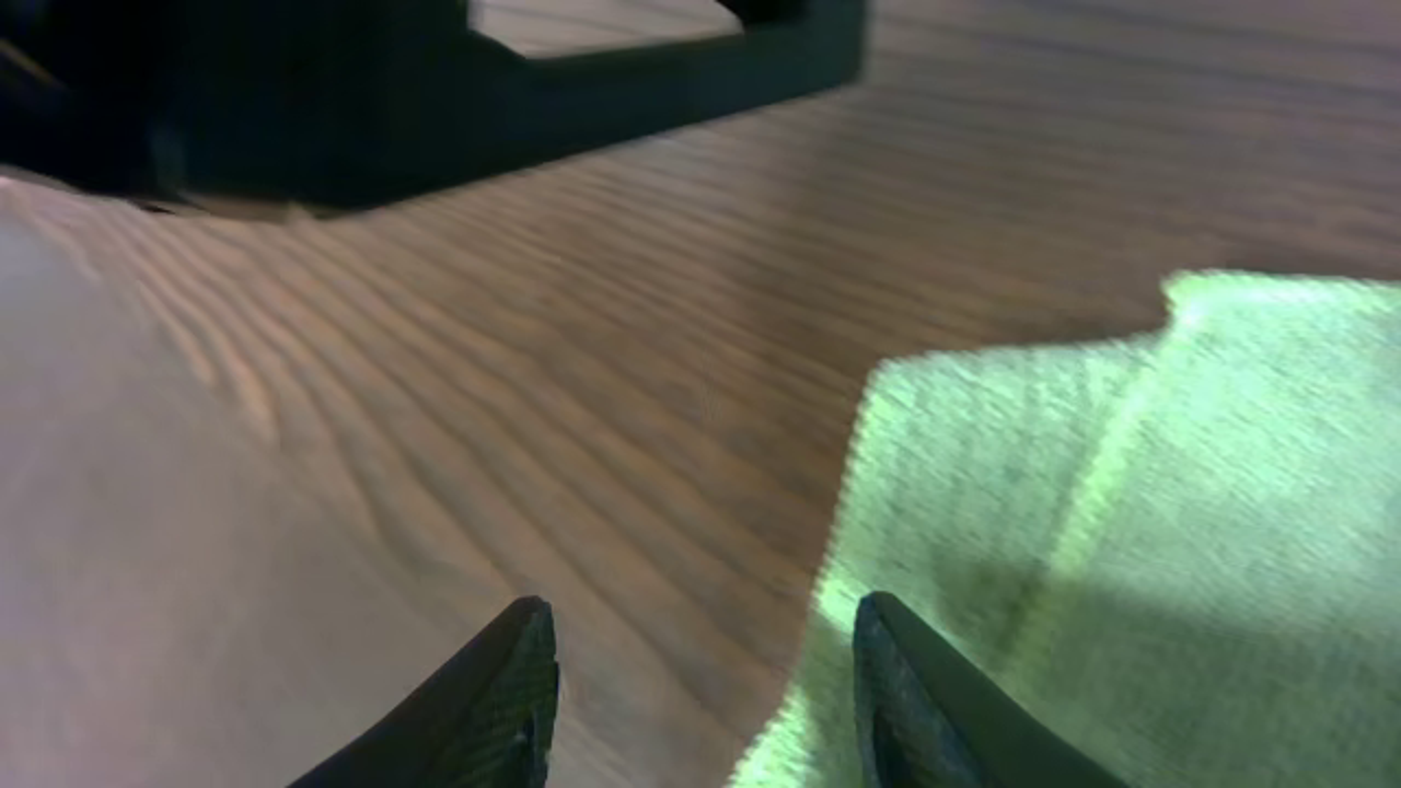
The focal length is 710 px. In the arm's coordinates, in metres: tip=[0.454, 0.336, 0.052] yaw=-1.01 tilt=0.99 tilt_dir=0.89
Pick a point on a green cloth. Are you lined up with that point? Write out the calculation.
Green cloth: pixel (1121, 500)
Where the gripper would land if it went straight down: (812, 687)
Offset right in the image ≈ 0.058 m
Offset up in the image ≈ 0.026 m
Image right, in the arm's axes = (cos(yaw), sin(yaw)) = (cos(-1.01), sin(-1.01)) = (0.532, -0.847)
Image up, in the arm's axes = (-sin(yaw), cos(yaw)) = (0.847, 0.532)
Move = offset right × image right + offset up × image up = 0.058 × (0.532, -0.847) + 0.026 × (0.847, 0.532) = (0.053, -0.035) m
Target = tip + move = (0.454, 0.336) + (0.053, -0.035) = (0.507, 0.301) m
Length of the move = √(0.053² + (-0.035)²) = 0.064 m
Lined up (within 0.02 m)? 0.064 ≥ 0.02, so no
